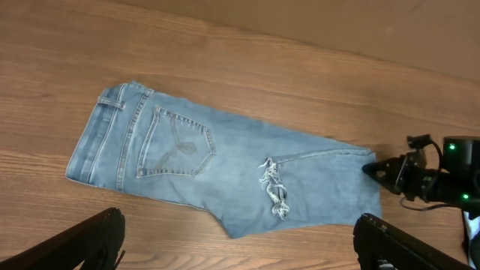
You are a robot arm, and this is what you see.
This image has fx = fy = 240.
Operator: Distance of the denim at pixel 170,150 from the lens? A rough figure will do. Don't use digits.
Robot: five hundred nine millimetres
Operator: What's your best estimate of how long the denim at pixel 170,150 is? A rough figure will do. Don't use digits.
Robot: six hundred eighty-three millimetres
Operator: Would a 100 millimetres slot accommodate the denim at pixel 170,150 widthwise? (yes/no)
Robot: no
